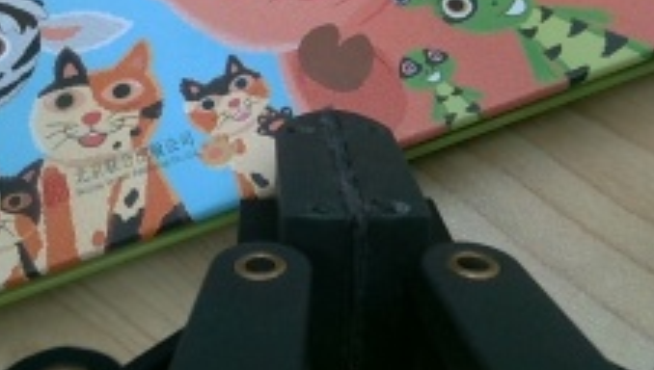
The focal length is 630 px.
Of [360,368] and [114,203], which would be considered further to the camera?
[114,203]

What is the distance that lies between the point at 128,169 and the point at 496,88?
6.7cm

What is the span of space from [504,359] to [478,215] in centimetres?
7.0

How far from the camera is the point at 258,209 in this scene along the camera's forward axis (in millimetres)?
86

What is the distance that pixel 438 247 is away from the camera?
7.3 centimetres

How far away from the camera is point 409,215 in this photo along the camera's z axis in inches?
2.84

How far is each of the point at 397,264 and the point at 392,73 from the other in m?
0.052

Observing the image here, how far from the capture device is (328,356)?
0.252ft

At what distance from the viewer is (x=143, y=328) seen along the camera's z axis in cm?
11.7

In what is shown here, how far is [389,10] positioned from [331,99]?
0.076 feet

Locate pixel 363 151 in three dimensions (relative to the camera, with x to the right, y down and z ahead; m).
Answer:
(0.005, -0.005, 0.085)

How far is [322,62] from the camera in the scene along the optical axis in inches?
4.61

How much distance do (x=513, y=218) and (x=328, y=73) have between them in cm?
4.6

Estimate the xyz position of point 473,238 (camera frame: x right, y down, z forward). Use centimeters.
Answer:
(2.8, 1.0, 12.4)

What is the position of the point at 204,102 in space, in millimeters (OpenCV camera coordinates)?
(-23, -15, 113)

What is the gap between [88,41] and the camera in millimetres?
120

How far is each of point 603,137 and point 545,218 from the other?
0.075 feet

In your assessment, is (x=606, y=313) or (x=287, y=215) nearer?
(x=287, y=215)

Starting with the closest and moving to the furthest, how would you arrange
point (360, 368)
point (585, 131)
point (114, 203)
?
point (360, 368)
point (114, 203)
point (585, 131)

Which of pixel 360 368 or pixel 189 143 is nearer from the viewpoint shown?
pixel 360 368

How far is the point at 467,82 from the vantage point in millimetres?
115

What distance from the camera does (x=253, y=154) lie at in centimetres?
10.9

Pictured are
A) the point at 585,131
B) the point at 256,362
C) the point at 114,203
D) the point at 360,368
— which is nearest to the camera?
the point at 256,362
